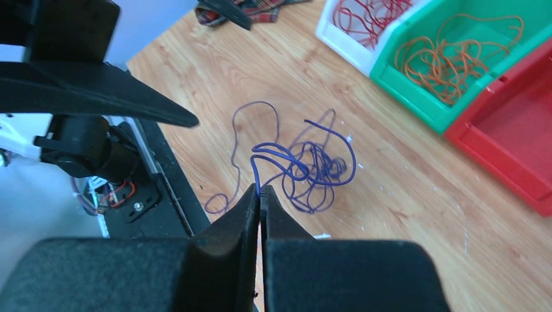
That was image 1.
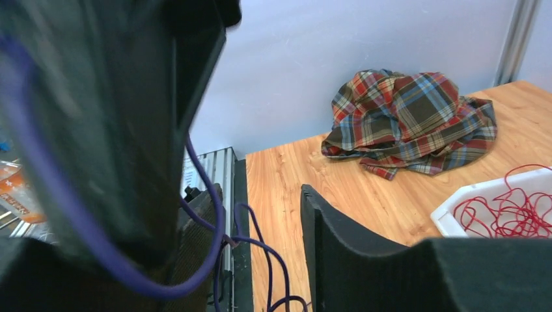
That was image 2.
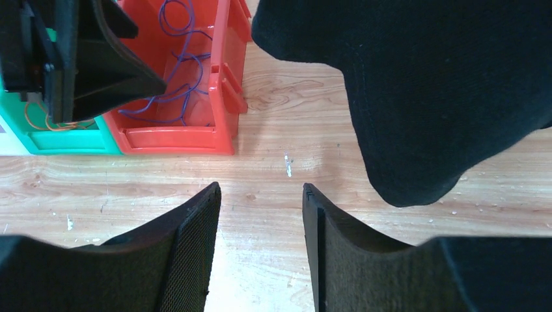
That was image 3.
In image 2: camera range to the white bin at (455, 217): 413 mm
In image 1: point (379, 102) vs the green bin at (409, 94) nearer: The green bin at (409, 94)
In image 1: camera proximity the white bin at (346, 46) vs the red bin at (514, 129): The red bin
